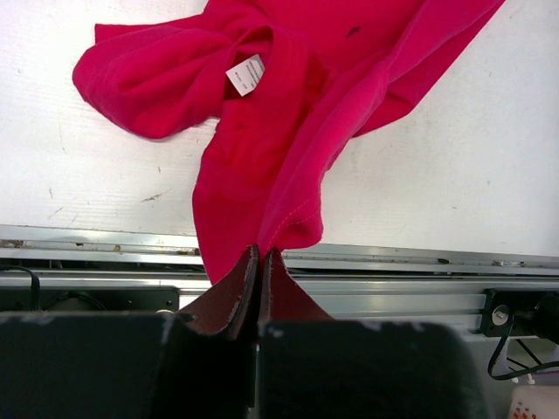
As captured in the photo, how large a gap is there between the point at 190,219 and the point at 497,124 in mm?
389

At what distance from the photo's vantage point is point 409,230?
42.1 centimetres

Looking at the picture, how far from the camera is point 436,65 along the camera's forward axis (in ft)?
1.200

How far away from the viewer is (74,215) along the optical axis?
13.06 inches

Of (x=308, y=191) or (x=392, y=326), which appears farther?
(x=308, y=191)

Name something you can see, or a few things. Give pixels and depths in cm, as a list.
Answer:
- cloth (288, 105): 31.5 cm
- white label (245, 75): 30.6 cm

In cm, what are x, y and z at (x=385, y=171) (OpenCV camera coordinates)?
(12.6, -4.9, 40.0)

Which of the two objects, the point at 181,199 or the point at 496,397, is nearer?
the point at 181,199

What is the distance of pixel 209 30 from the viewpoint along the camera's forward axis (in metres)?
0.319

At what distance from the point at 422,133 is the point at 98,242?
1.238 feet

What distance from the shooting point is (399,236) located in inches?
16.52

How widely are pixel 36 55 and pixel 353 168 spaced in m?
0.325

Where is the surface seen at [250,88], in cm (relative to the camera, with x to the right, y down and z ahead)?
(-2.5, -11.3, 31.0)

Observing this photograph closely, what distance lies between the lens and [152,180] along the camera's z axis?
1.124 ft

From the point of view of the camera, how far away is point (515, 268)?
1.621ft

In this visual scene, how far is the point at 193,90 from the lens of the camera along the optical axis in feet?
1.022

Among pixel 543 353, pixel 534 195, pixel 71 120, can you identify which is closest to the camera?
pixel 71 120

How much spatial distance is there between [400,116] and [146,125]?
0.872ft
